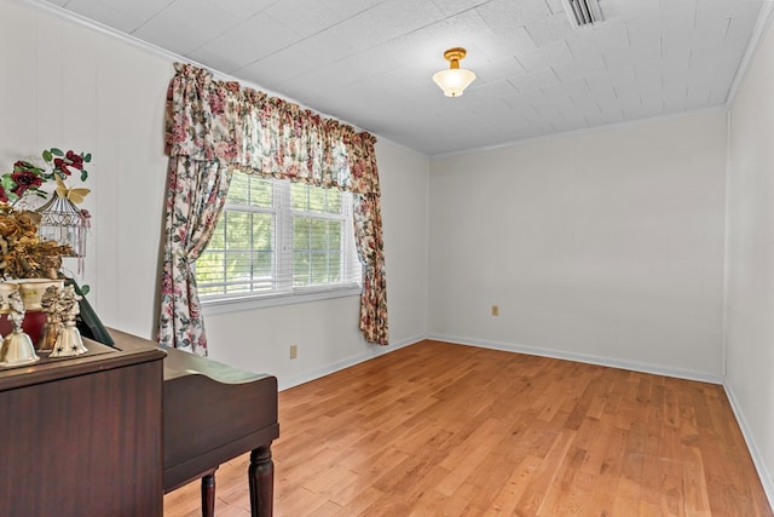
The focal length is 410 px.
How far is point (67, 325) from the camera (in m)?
0.908
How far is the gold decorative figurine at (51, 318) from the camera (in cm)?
92.0
